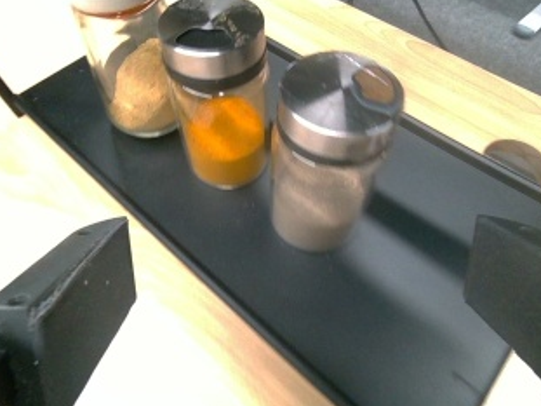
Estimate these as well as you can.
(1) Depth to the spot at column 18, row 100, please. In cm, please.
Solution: Close to 32.7 cm.
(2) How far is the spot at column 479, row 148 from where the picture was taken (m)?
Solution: The spot at column 479, row 148 sits about 0.318 m away.
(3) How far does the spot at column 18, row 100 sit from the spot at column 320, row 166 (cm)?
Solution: Approximately 28.8 cm.
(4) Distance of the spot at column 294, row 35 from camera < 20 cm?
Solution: No.
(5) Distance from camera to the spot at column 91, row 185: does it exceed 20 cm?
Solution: Yes.
